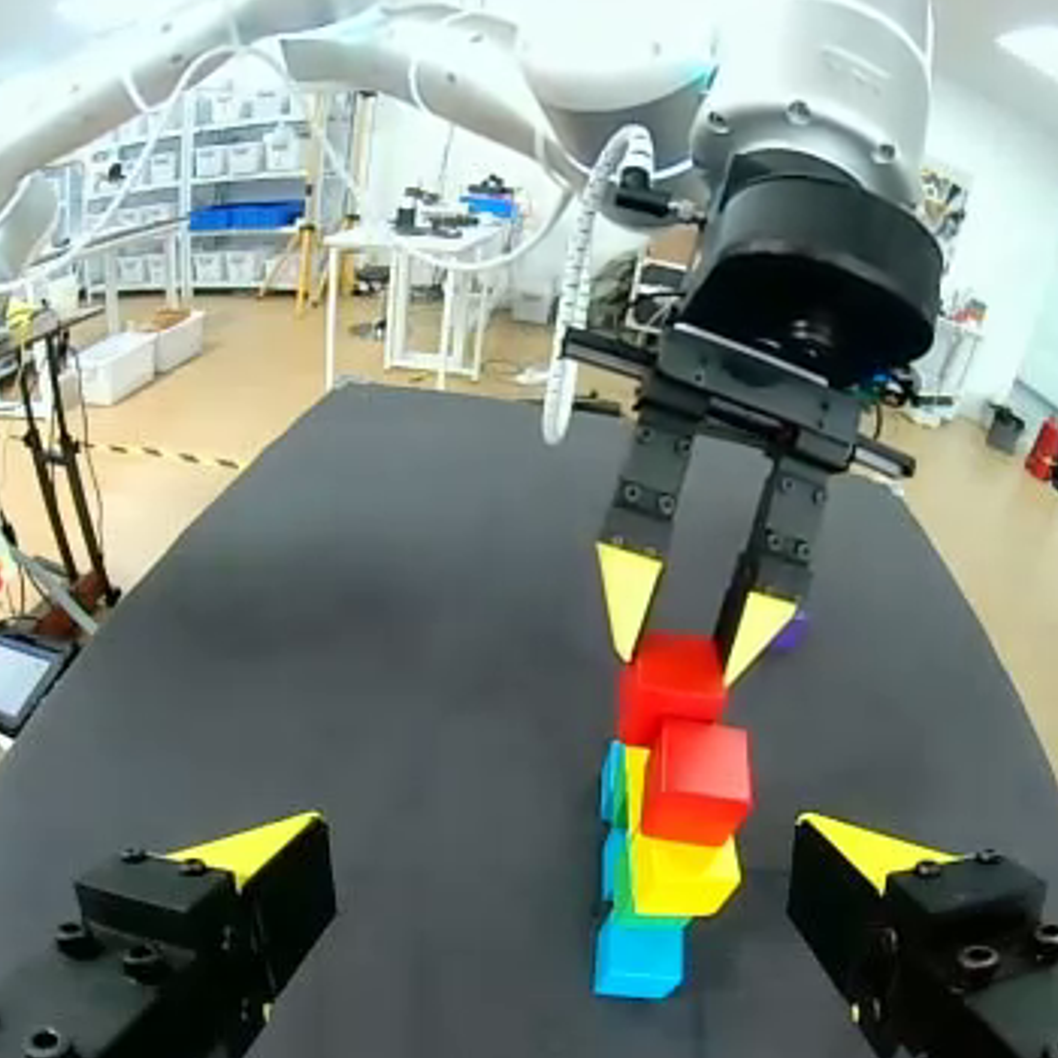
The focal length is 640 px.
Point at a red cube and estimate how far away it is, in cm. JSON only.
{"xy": [696, 772], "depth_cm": 19.2}
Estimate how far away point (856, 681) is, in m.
0.417
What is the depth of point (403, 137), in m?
3.125
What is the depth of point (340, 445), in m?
0.557
